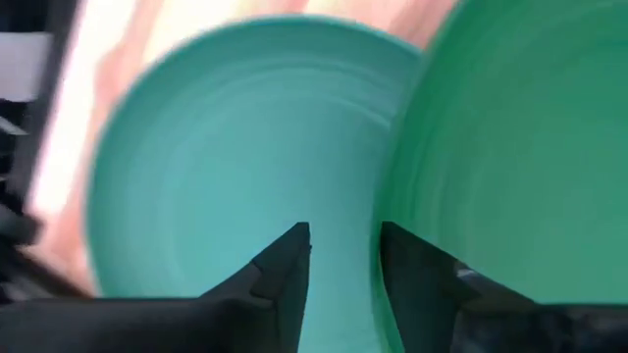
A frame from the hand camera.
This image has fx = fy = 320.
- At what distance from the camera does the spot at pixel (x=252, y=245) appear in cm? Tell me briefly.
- The depth of the spot at pixel (x=252, y=245) is 20.0 cm.
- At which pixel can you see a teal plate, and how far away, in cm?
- (x=226, y=196), 20.0 cm
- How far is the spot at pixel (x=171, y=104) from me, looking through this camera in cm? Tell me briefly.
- The distance between the lens and the spot at pixel (x=171, y=104) is 19.5 cm.
